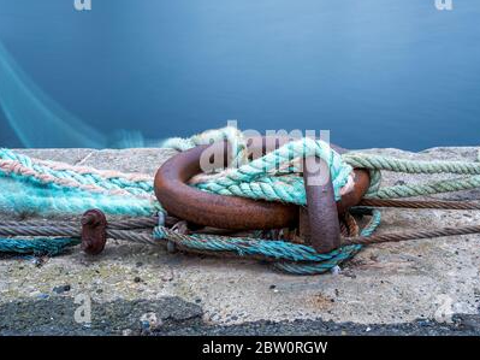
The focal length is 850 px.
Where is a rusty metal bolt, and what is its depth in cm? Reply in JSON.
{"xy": [94, 231], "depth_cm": 141.2}
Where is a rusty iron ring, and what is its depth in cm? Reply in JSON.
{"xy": [231, 205], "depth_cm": 137.3}
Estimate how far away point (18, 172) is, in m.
1.69
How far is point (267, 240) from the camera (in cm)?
140.3
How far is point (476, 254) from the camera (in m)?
1.44
